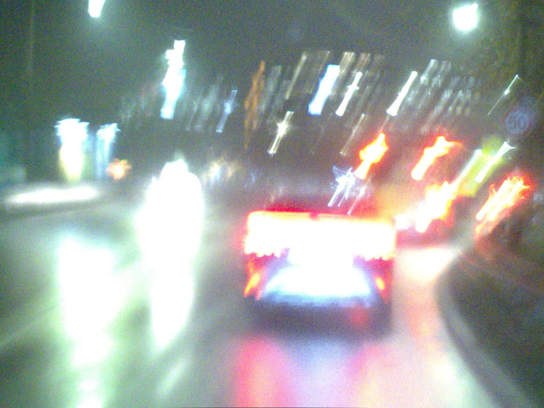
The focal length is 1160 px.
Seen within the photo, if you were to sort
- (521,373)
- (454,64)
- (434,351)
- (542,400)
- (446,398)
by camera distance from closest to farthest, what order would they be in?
(542,400), (446,398), (521,373), (434,351), (454,64)

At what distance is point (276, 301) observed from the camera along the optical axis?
1254cm

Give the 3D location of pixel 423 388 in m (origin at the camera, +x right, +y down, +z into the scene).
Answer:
(1.20, 1.45, 9.22)

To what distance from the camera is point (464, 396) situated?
906cm

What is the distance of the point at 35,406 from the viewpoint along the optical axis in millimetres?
8050

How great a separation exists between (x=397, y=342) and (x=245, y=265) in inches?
71.6

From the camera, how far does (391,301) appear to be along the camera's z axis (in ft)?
40.7

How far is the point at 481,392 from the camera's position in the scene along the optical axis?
9.16 meters

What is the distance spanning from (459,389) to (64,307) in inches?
245

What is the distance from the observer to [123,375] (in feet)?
30.8

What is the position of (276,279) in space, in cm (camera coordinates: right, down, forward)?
(4, 81, 1254)

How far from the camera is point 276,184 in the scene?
12.7 metres

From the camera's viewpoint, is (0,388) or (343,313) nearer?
(0,388)

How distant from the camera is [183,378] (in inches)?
365

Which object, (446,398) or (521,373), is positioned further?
(521,373)

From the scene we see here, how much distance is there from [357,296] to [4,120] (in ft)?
93.2

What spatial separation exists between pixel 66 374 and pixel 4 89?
30332 mm

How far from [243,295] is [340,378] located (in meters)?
1.35

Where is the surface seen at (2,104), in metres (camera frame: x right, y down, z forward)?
(-8.96, -3.27, 38.65)

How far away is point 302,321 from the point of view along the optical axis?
1244cm

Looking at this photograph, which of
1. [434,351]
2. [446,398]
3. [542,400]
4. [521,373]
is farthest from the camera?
[434,351]

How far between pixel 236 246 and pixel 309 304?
101cm

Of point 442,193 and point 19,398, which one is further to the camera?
point 442,193
